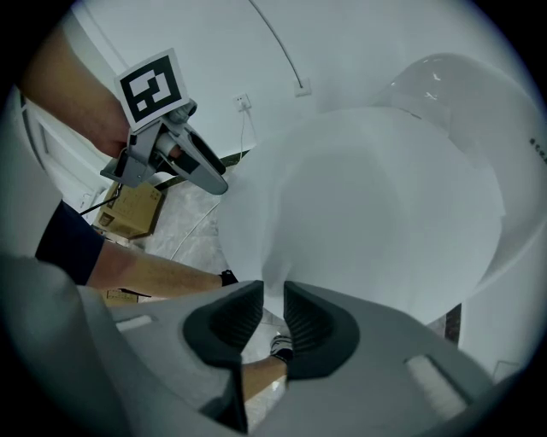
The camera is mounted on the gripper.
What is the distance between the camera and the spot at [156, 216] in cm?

104

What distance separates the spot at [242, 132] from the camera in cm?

76

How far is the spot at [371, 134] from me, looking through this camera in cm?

16

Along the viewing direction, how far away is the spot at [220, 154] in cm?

92

